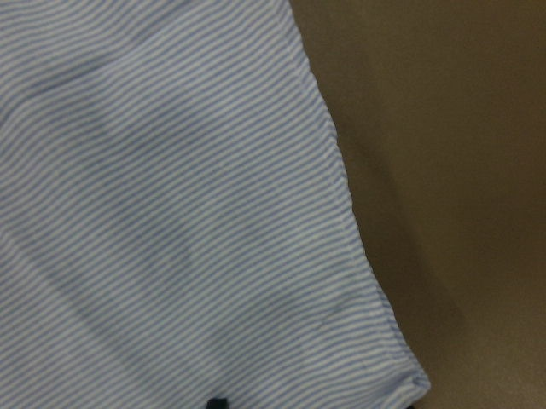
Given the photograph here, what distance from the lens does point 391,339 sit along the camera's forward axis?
0.134 metres

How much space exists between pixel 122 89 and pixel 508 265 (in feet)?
0.509

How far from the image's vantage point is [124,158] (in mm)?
136

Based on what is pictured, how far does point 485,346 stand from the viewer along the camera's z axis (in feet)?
0.489

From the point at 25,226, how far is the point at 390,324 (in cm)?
12.9

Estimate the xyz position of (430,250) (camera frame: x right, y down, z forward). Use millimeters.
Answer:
(59, 18, 148)

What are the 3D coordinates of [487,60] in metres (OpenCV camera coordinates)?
(0.081, -0.054, 0.150)

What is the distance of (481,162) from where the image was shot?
0.490 feet

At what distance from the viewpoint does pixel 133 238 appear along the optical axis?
136 mm

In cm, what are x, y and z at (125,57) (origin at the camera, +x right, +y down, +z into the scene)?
(-5.2, -5.1, 13.7)

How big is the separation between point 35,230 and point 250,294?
0.252 ft

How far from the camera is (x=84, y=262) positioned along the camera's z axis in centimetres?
13.6

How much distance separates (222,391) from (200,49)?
120mm

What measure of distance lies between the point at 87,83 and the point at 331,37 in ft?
0.291

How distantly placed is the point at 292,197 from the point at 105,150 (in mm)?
66

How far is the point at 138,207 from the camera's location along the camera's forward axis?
136 millimetres

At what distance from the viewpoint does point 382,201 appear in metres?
0.148

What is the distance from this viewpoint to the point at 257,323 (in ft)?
0.454
